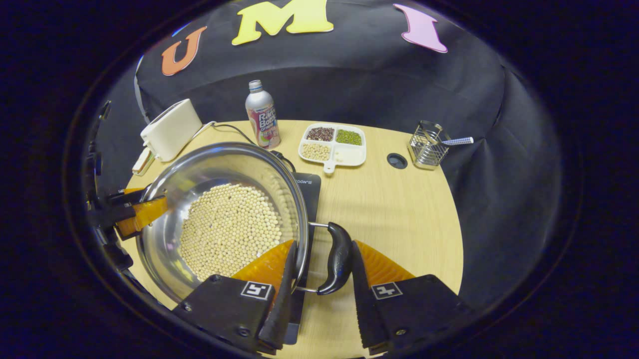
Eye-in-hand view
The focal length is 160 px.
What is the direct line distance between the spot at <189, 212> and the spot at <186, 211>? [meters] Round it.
0.01 m
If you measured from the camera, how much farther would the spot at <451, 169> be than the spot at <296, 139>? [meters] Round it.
0.19 m
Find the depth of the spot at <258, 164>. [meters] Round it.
0.19 m
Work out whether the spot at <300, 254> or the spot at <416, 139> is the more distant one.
the spot at <416, 139>
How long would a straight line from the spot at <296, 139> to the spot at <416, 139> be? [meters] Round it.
0.32 m
